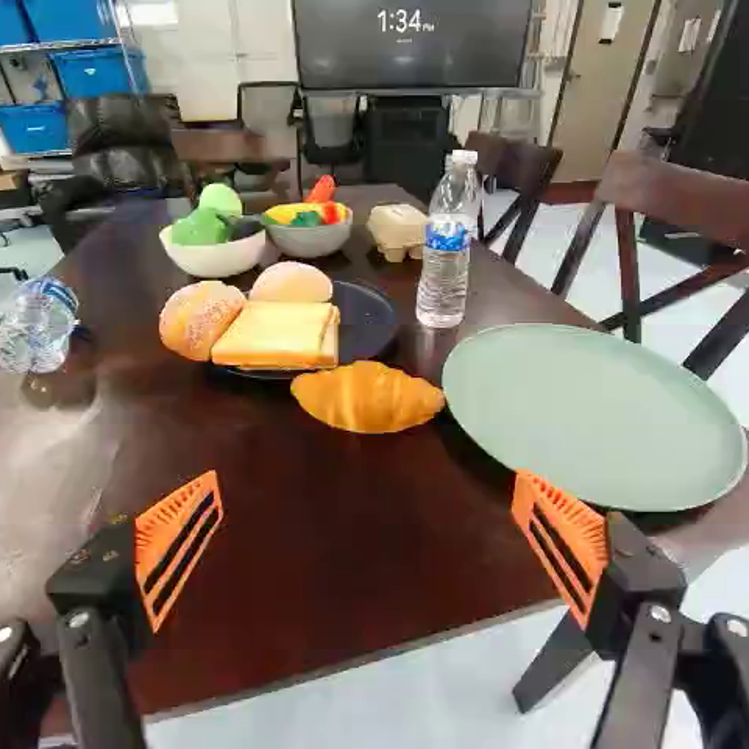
> Exceeds 3.7 cm in width: the orange-brown croissant near (369, 398)? (Y/N)
Y
> Which sits in front relative to the camera, the orange-brown croissant near (369, 398) or the dark plate near (375, 320)? Answer in a sentence.
Pretty sure it's the orange-brown croissant.
> What is the real-world size of the orange-brown croissant near (369, 398) at its longest (centimetres)? Roughly is fine. Tell me briefly.
Around 14 cm, longest side.
> How far into the scene is the white bowl near (212, 255), counting from the camera (centimetres)? Roughly is fine. Answer in a sentence.
The white bowl near (212, 255) sits about 55 cm away.
> Is the green plate near (596, 415) or is the grey bowl near (309, 239) the farther one from the camera? Answer in a sentence.
The grey bowl is farther.
